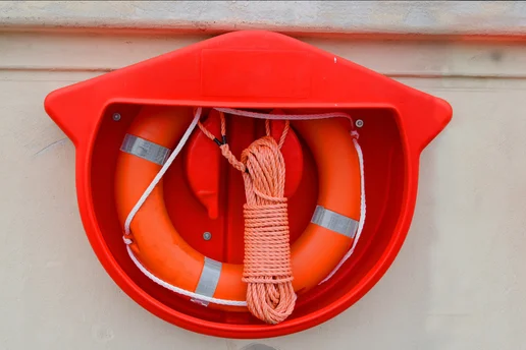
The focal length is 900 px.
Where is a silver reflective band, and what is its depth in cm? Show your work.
Pixel: (145, 149)
Edge pixels: (122, 141), (167, 157)
Size in pixels = sqrt((167 - 122)^2 + (157 - 141)^2) = 48 px
True size ≈ 14.3 cm
Depth = focal length * true size / size in pixels = 900 * 14.3 / 48 = 268.1 cm
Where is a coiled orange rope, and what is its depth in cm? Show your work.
Pixel: (263, 224)
Edge pixels: (265, 120), (275, 322)
Size in pixels = sqrt((275 - 265)^2 + (322 - 120)^2) = 202 px
True size ≈ 59.1 cm
Depth = focal length * true size / size in pixels = 900 * 59.1 / 202 = 263.3 cm
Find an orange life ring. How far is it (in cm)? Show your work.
Pixel: (225, 275)
Edge pixels: (115, 197), (358, 214)
Size in pixels = sqrt((358 - 115)^2 + (214 - 197)^2) = 244 px
True size ≈ 74.0 cm
Depth = focal length * true size / size in pixels = 900 * 74.0 / 244 = 273.0 cm
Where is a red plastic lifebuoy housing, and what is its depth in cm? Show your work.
Pixel: (250, 89)
Edge pixels: (75, 156), (418, 162)
Size in pixels = sqrt((418 - 75)^2 + (162 - 156)^2) = 343 px
True size ≈ 100.6 cm
Depth = focal length * true size / size in pixels = 900 * 100.6 / 343 = 264.0 cm
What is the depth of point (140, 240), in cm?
272.4
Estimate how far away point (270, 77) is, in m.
2.599
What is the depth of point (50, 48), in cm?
276.3
